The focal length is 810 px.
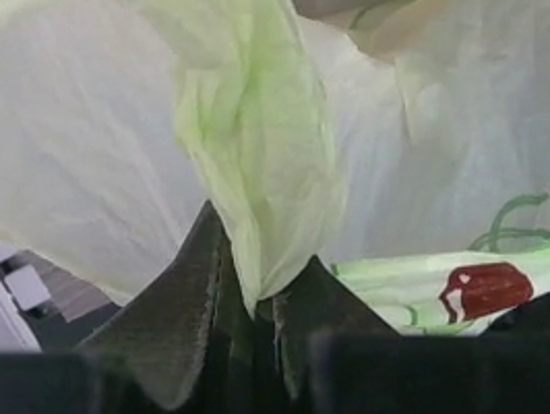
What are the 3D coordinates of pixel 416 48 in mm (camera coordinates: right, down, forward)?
(47, -52, 265)

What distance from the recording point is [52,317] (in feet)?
1.439

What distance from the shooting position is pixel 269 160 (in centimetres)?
12.3

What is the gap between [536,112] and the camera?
0.253 metres

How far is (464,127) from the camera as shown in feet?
0.842

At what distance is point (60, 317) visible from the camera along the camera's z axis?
434 millimetres

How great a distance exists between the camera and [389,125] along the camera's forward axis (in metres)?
0.259

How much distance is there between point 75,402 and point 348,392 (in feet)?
0.036

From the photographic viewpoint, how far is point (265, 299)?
0.326ft

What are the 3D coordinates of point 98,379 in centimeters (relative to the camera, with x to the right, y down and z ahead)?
(-0.7, 0.7, 3.5)

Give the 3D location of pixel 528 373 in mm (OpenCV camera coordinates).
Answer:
(10, 7, 34)

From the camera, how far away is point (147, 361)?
0.262 ft

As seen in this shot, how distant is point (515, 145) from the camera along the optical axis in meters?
0.252
